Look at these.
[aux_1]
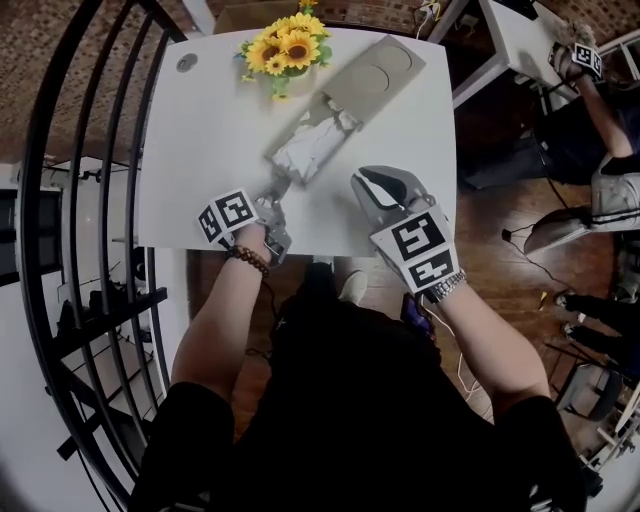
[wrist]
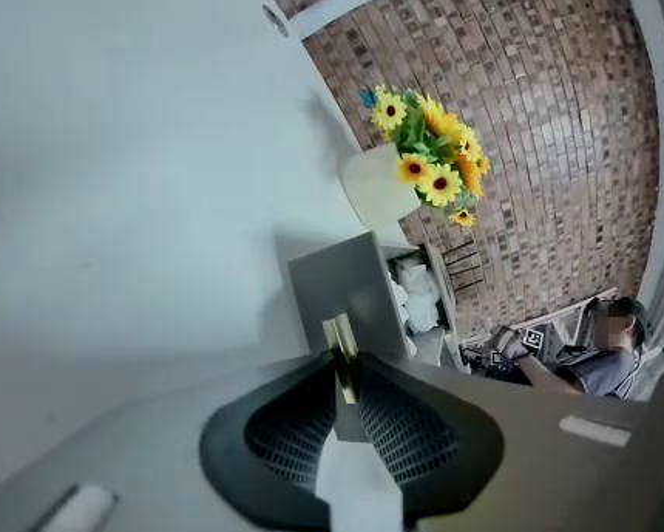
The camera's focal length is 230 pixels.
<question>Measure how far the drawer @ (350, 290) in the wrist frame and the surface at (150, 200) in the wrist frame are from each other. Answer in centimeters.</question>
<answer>10.9</answer>
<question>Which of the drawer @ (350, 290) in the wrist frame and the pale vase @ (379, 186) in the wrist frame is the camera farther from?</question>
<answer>pale vase</answer>
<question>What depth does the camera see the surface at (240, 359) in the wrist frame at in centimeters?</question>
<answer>10.6</answer>
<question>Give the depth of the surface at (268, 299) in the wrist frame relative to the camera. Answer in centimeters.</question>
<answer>13.1</answer>
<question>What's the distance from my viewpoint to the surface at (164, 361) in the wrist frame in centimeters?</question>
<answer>7.8</answer>
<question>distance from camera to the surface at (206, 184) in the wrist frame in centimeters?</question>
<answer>11.4</answer>
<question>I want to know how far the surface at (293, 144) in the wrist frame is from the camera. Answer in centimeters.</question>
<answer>20.0</answer>
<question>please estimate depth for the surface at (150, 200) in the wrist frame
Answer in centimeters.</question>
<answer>8.7</answer>
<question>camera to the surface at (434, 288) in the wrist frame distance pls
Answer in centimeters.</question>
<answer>25.4</answer>
